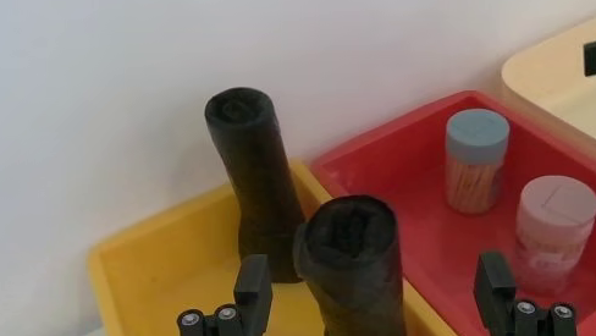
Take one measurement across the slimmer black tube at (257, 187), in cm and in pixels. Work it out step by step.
Real size: about 4.0 cm
Endpoints: (235, 193), (292, 178)
Size in pixels = sqrt((292 - 235)^2 + (193 - 178)^2) = 59 px
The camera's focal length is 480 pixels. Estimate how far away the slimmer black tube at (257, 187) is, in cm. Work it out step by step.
Distance = focal length * real size / size in pixels = 480 * 4.0 / 59 = 32.5 cm
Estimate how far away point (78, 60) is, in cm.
27.8
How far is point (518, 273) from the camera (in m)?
0.37
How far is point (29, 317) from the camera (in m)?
0.36
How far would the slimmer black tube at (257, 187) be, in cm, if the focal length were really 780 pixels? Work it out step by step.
Distance = focal length * real size / size in pixels = 780 * 4.0 / 59 = 52.9 cm
